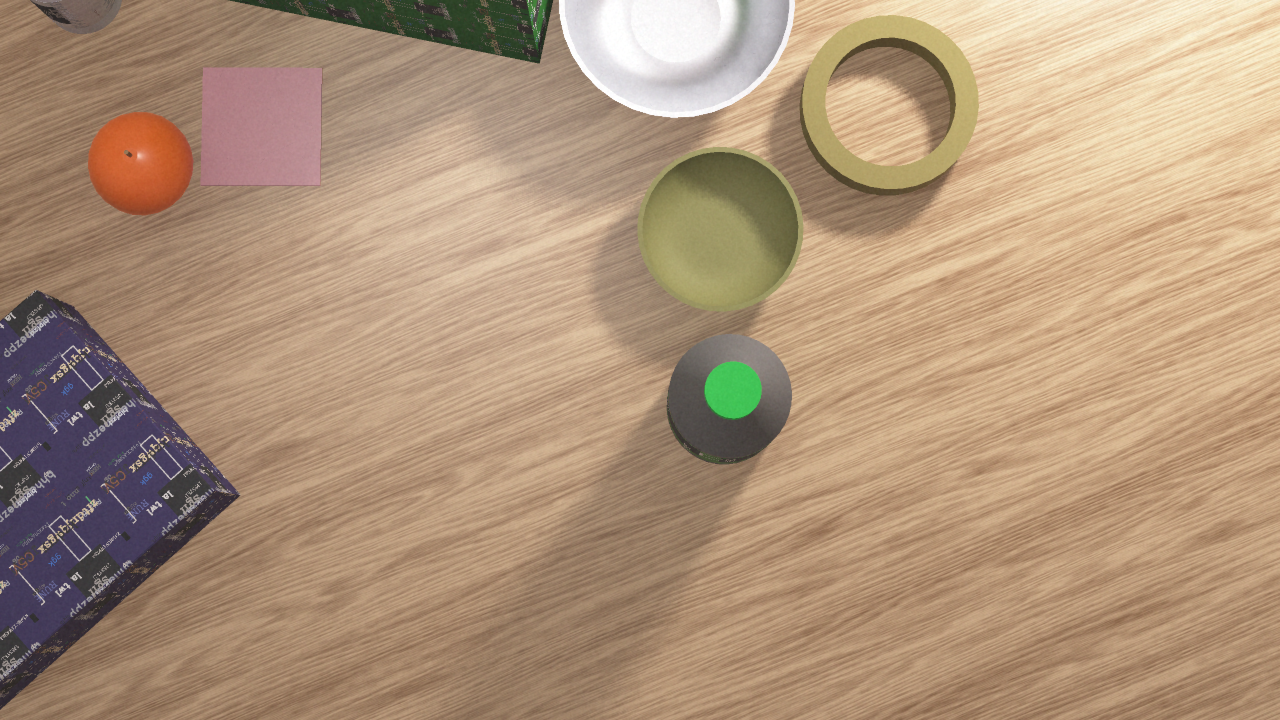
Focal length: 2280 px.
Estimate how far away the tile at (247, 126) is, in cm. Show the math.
Physical size ≈ 7.0 cm
Edge pixels: (202, 126), (321, 126)
Size in pixels = 321 - 202 = 119 px
Distance from the camera = focal length × physical size / size in pixels = 2280 × 7.0 / 119 = 134.1 cm
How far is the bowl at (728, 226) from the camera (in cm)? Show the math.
Physical size ≈ 9.6 cm
Edge pixels: (642, 255), (798, 203)
Size in pixels = √((798 - 642)² + (255 - 203)²) = 164 px
Distance from the camera = focal length × physical size / size in pixels = 2280 × 9.6 / 164 = 133.5 cm
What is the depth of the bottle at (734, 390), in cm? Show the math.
Physical size ≈ 7.1 cm
Edge pixels: (681, 444), (773, 352)
Size in pixels = √((773 - 681)² + (444 - 352)²) = 130 px
Distance from the camera = focal length × physical size / size in pixels = 2280 × 7.1 / 130 = 124.5 cm
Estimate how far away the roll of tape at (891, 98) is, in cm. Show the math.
Physical size ≈ 10.6 cm
Edge pixels: (861, 190), (917, 20)
Size in pixels = √((917 - 861)² + (190 - 20)²) = 179 px
Distance from the camera = focal length × physical size / size in pixels = 2280 × 10.6 / 179 = 135.0 cm
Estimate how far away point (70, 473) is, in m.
1.249
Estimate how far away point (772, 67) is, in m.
1.308
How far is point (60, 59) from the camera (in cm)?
135.5
